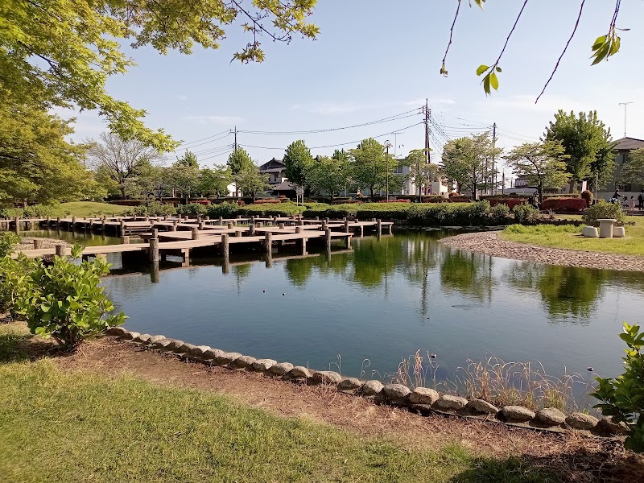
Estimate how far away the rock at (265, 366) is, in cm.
637.9
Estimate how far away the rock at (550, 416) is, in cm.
469.1
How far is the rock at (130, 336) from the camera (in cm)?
785.5
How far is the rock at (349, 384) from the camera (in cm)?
571.9
